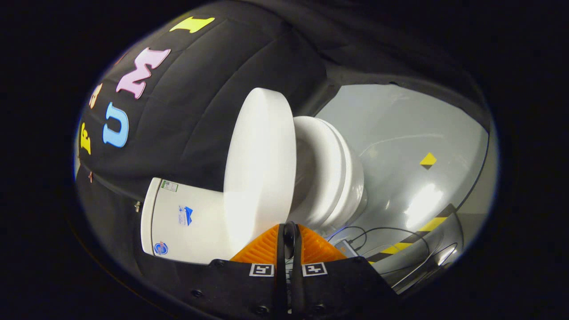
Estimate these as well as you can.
Next, the distance between the glossy grey floor at [400, 133] and the small black-and-white square marker at [261, 269].
0.716 m
Estimate depth: the small black-and-white square marker at [261, 269].
0.062 m
camera to the glossy grey floor at [400, 133] distance pls
0.496 m
Which one's nearer, the black cloth wall at [195, 102] or the tank at [182, 222]?
the tank
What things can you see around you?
Toilet, colourful letters, black cloth, striped tape, cables, grey floor, gripper
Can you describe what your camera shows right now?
A white toilet with its lid raised stands on a shiny grey floor, in front of a black cloth backdrop with colourful letters on it. Yellow-and-black striped tape and some dark cables lie on the floor to the right. My orange and black gripper is at the bottom of the view.
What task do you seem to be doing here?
I seem to be working at a toilet, perhaps to lift or lower its lid.
